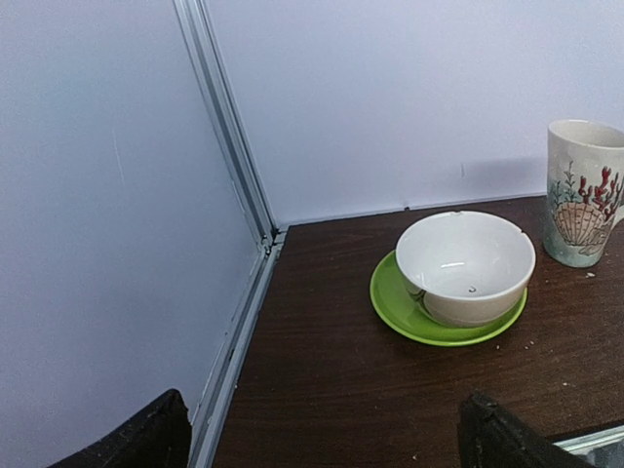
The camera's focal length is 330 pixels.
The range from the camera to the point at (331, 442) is 209 mm.
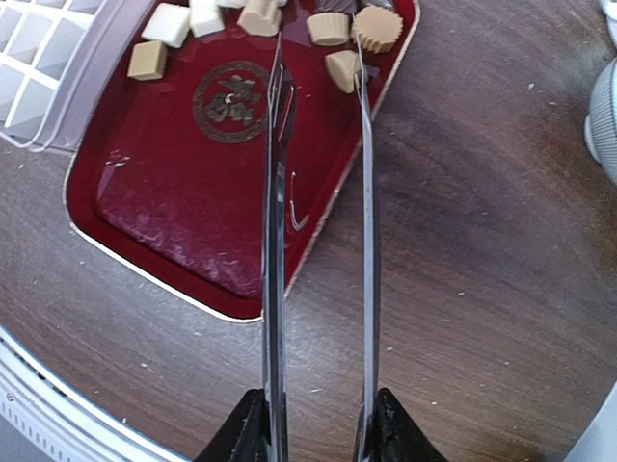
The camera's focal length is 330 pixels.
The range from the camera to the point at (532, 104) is 190 mm.
